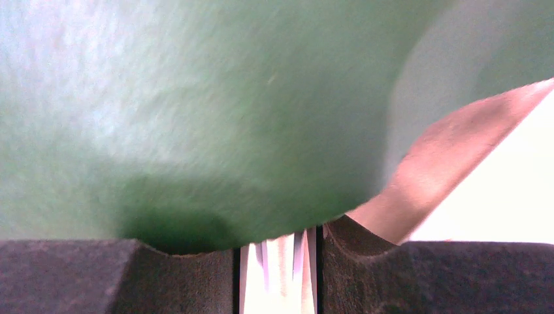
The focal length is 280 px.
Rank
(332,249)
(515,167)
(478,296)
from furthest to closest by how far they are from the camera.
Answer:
(515,167) > (332,249) > (478,296)

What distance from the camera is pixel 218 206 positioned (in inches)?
2.44

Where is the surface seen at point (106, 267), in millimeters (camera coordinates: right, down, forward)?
(-20, 12, 33)

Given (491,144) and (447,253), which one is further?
(491,144)

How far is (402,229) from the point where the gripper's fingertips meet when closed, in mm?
68

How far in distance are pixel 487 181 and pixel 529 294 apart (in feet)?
0.40

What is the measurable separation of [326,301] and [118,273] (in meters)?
0.06

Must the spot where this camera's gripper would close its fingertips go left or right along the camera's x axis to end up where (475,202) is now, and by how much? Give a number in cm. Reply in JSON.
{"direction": "right", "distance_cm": 9.5}

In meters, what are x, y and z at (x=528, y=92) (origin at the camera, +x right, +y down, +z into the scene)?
(0.107, -0.029, 0.120)

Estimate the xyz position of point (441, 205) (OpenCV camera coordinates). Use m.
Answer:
(0.079, 0.022, 0.139)

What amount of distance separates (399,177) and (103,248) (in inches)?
5.40

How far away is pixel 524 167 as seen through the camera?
12.6cm

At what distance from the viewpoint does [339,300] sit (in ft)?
0.20

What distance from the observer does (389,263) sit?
0.04m

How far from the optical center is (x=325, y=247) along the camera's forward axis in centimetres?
7.6

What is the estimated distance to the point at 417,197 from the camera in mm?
144

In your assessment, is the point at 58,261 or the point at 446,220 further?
the point at 446,220

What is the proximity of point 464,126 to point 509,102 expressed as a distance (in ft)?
0.07

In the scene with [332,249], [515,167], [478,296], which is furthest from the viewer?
[515,167]

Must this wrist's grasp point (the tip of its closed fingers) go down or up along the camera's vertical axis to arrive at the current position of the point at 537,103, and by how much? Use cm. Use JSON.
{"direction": "up", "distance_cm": 4.0}

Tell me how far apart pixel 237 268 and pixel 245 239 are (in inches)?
0.82

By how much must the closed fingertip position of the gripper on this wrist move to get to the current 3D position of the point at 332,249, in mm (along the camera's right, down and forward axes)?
(14, 6, -81)

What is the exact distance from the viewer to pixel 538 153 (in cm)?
12.4

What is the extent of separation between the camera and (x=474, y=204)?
135 mm

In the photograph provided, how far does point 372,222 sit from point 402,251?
0.12m

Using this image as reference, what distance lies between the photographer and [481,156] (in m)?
0.13

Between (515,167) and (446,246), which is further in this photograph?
(515,167)
